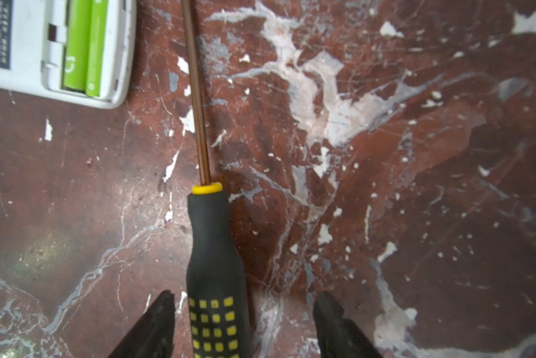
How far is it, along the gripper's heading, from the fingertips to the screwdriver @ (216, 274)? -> Looks like 7 mm.
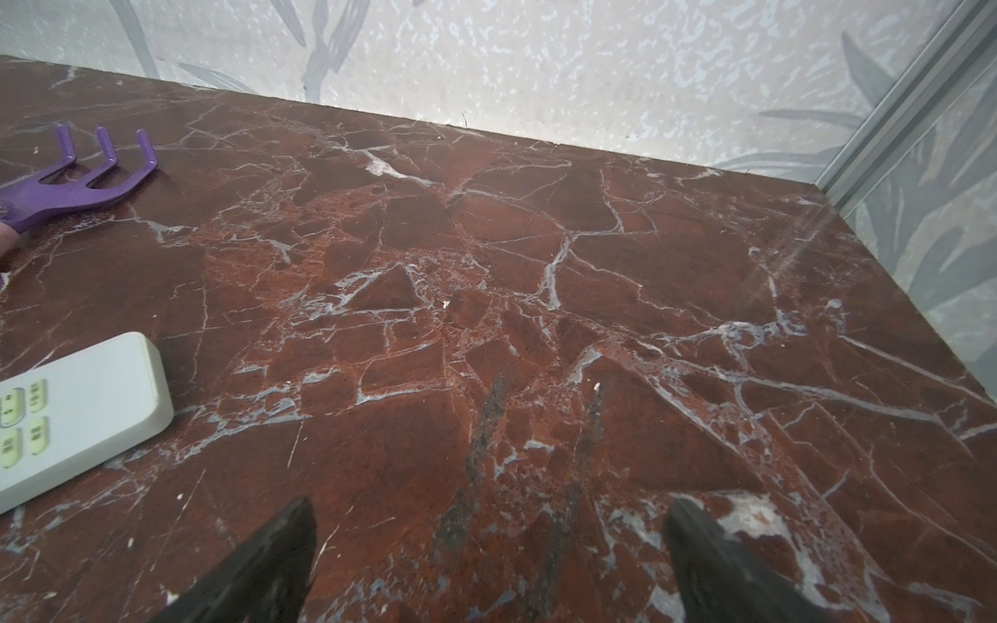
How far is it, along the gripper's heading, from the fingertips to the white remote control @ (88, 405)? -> Looks like 57 mm.
